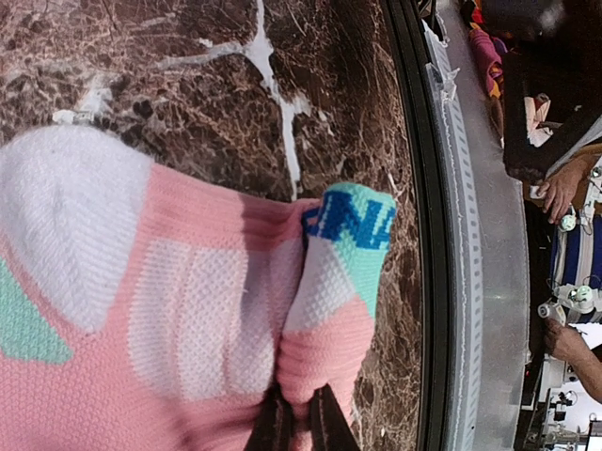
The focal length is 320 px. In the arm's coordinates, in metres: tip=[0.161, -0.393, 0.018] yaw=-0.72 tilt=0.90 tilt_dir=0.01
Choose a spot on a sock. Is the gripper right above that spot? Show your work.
Sock: pixel (329, 328)
Going straight down, the gripper lands at: (279, 389)
Error right in the image ≈ -0.007 m, ignoring height (the point only appears right of the landing spot because of the viewpoint)
Error up in the image ≈ 0.026 m
Image right, in the arm's axes = (cos(yaw), sin(yaw)) = (cos(-0.72), sin(-0.72)) = (0.752, -0.659)
Image up, in the arm's axes = (-sin(yaw), cos(yaw)) = (0.659, 0.752)
Move = error right × image right + error up × image up = -0.007 × (0.752, -0.659) + 0.026 × (0.659, 0.752) = (0.012, 0.024) m
New position = tip + move = (0.161, -0.393) + (0.012, 0.024) = (0.173, -0.369) m
Length of the move = √(0.012² + 0.024²) = 0.027 m
Lined up (within 0.02 m)? 0.027 ≥ 0.02, so no
